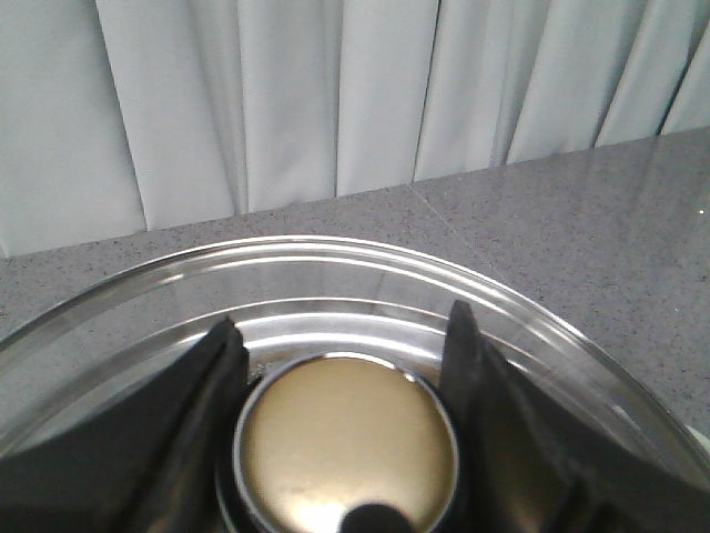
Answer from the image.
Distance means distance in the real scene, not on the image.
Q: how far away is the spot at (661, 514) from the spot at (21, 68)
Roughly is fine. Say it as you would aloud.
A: Four hundred forty-eight millimetres.
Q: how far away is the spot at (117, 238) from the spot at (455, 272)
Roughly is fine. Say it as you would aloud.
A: Three hundred ninety-four millimetres.
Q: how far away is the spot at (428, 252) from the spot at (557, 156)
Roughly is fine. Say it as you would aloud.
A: Two hundred seventy-nine millimetres.
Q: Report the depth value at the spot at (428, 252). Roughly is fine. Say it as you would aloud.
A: Five hundred two millimetres.
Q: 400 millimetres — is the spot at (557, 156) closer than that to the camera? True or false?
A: False.
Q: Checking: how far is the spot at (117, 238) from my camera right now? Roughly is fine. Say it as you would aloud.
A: Four hundred ninety millimetres.
